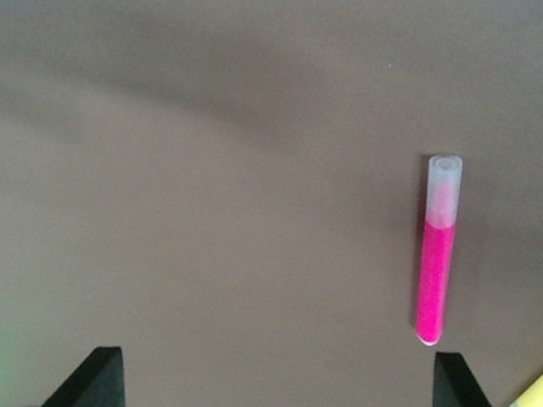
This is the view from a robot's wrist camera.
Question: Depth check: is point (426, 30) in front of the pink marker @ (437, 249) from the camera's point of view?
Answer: yep

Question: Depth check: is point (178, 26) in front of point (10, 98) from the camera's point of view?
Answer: yep

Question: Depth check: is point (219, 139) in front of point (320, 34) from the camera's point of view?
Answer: nope

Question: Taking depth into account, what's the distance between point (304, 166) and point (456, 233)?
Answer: 89 mm

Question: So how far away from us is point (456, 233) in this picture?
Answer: 272 mm

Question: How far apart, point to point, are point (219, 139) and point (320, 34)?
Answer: 71 mm

